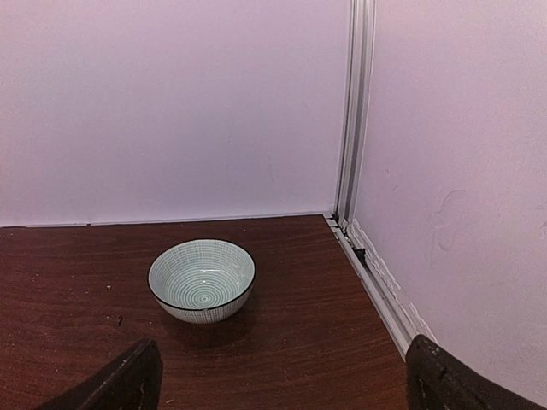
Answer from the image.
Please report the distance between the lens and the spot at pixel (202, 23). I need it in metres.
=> About 0.369 m
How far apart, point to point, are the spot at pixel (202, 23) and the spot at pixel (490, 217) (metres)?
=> About 0.446 m
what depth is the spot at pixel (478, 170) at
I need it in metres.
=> About 0.230 m
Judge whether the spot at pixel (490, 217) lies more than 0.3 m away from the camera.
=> No
